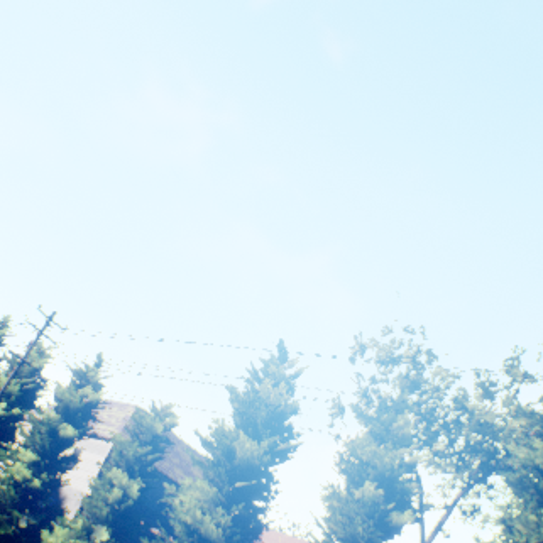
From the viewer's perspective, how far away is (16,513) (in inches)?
898

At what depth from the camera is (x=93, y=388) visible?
91.4 ft

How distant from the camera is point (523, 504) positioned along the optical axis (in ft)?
48.4

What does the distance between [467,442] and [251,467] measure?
2170cm

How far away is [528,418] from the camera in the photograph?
16560 mm

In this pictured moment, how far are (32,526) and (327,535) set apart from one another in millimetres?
14258

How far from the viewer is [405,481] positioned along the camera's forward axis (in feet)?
53.9

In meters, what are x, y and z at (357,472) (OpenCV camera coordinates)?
(2.94, 6.99, 17.61)

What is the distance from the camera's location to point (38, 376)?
28.0 metres

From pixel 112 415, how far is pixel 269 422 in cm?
2204

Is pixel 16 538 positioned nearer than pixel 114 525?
No

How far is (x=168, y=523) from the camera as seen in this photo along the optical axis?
36825mm

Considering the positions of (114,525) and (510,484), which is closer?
(510,484)

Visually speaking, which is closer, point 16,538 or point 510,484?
point 510,484

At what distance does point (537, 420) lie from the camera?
16353 millimetres

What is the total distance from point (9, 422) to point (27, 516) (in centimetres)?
730

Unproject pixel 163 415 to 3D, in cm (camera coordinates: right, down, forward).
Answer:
(-492, 685, 2427)

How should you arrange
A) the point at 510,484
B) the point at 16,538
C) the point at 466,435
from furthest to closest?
the point at 466,435
the point at 16,538
the point at 510,484

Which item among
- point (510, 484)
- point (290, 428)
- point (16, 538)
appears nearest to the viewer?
point (510, 484)

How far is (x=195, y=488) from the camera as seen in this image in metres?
19.4

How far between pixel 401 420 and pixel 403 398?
1009 mm

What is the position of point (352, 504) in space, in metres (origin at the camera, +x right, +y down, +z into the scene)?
(2.61, 7.60, 16.47)

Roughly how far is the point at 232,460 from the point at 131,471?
17.5ft
